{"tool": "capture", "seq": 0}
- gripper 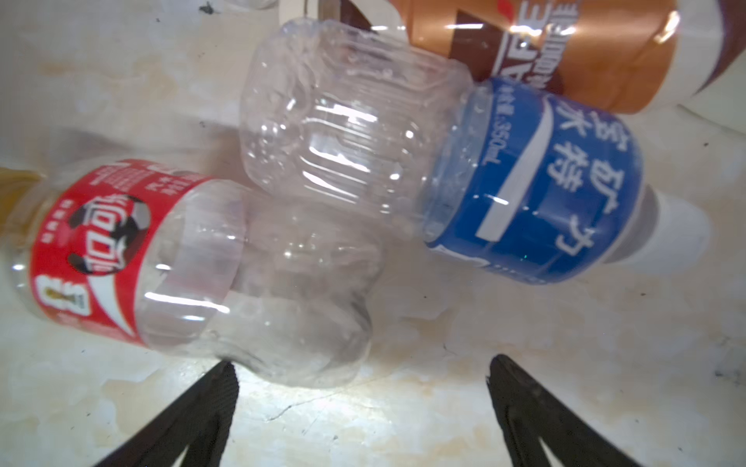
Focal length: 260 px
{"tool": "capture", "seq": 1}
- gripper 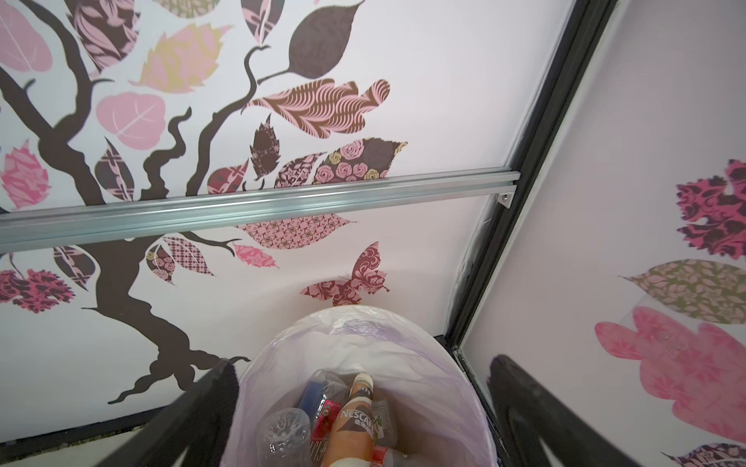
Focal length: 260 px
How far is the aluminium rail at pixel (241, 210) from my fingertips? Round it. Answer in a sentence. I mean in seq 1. The straight-line distance between the gripper tips and the aluminium rail at pixel (241, 210) is 11 inches.
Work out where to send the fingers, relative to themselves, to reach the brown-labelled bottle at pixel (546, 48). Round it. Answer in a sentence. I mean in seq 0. Relative to the gripper's fingertips, the brown-labelled bottle at pixel (546, 48) is positioned 3 inches to the right, 4 inches up and 2 inches forward.
